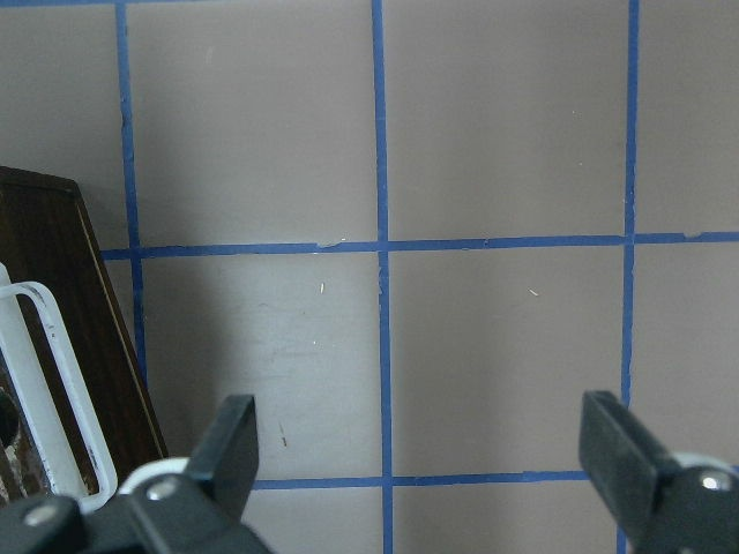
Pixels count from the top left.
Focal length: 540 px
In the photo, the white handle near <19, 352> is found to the left of the gripper.
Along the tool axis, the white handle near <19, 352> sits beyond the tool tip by 18.6cm.
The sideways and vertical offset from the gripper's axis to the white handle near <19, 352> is 25.5cm to the left and 5.3cm down.
